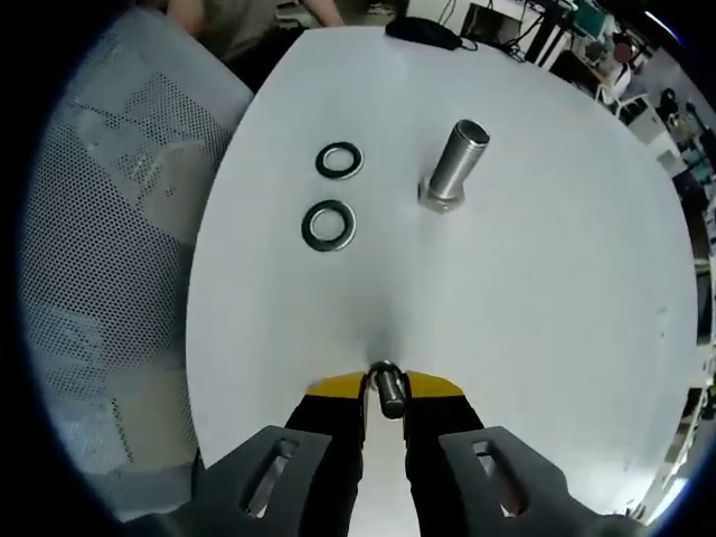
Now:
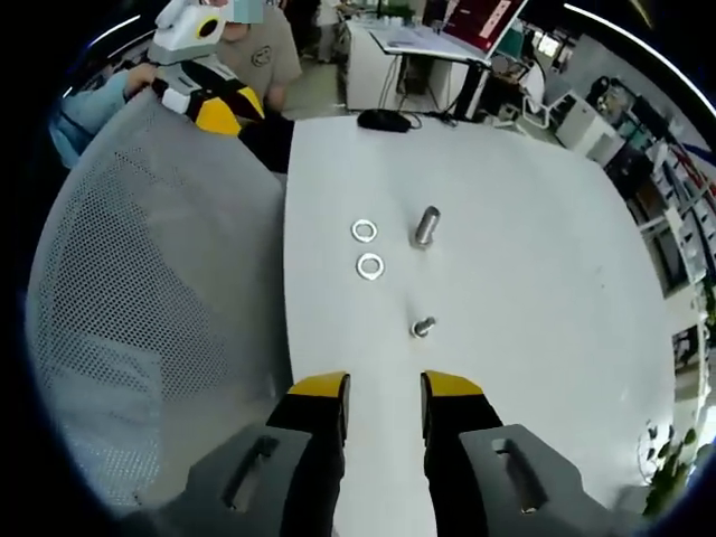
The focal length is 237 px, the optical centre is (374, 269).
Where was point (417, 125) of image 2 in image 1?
[471, 47]
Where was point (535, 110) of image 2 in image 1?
[607, 101]
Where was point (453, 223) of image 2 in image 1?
[506, 179]
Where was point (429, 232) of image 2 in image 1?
[457, 178]
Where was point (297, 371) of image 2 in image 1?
[196, 370]
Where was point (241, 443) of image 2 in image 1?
on the gripper
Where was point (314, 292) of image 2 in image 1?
[234, 256]
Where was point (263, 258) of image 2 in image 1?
[197, 195]
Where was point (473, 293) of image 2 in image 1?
[512, 317]
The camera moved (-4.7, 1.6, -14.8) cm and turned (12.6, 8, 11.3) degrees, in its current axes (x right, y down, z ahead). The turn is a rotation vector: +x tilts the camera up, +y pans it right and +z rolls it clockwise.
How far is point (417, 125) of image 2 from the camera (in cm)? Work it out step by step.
In image 1: (471, 47)
Lens distortion: too large to triangulate
Estimated depth ≈ 46.1 cm
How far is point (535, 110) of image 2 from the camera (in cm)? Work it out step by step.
In image 1: (607, 101)
Lens distortion: too large to triangulate
Estimated depth ≈ 150.9 cm
